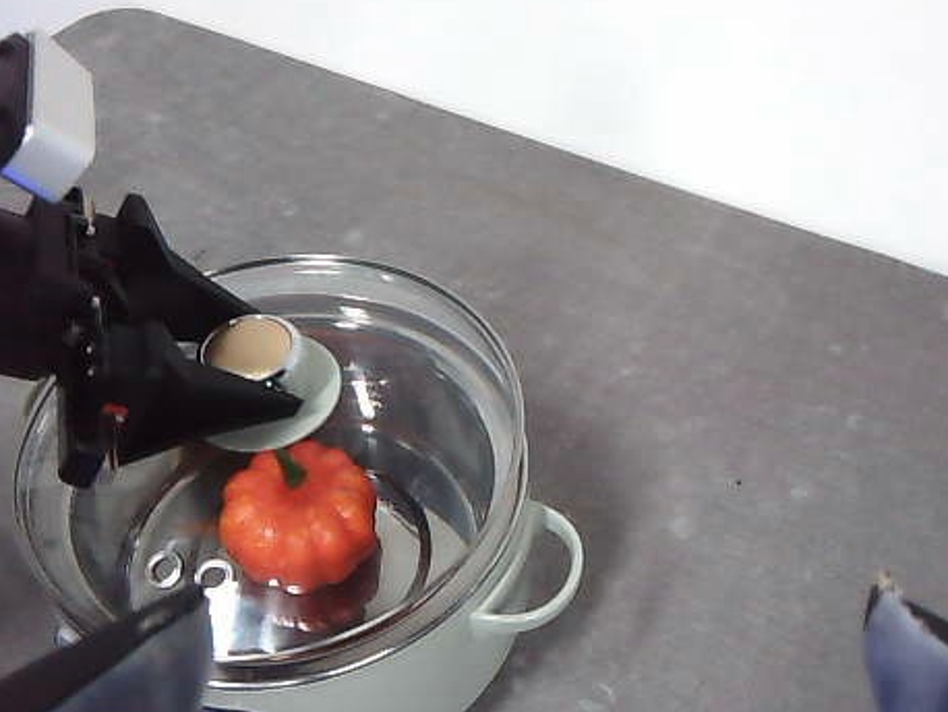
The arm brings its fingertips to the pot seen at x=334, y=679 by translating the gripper 3.4 inches left, 6.6 inches down and 8.4 inches forward.
